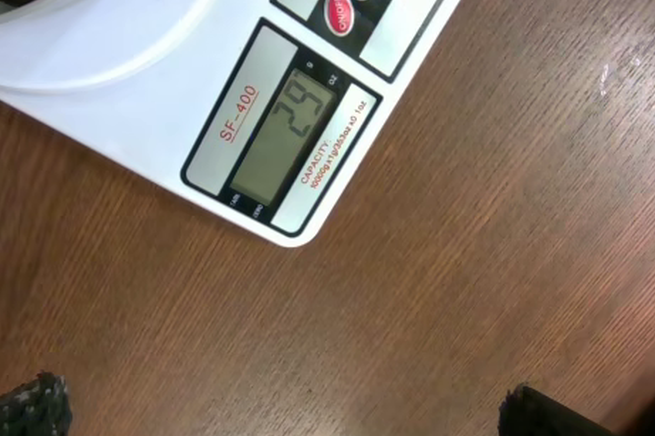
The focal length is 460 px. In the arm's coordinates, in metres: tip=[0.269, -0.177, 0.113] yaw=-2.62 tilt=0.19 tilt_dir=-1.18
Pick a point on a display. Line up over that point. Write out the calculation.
Display: at (303, 102)
Where the gripper would land: (285, 247)
Gap right in the image ≈ 0.006 m
Gap up in the image ≈ 0.063 m
Image right, in the arm's axes = (cos(yaw), sin(yaw)) = (cos(-2.62), sin(-2.62)) = (-0.867, -0.498)
Image up, in the arm's axes = (-sin(yaw), cos(yaw)) = (0.498, -0.867)
Move = gap right × image right + gap up × image up = 0.006 × (-0.867, -0.498) + 0.063 × (0.498, -0.867) = (0.026, -0.058) m
Goal = tip + move = (0.269, -0.177) + (0.026, -0.058) = (0.295, -0.235) m
Distance to move = √(0.026² + (-0.058)²) = 0.064 m
Lined up before the move (within 0.02 m)? 0.064 ≥ 0.02, so no
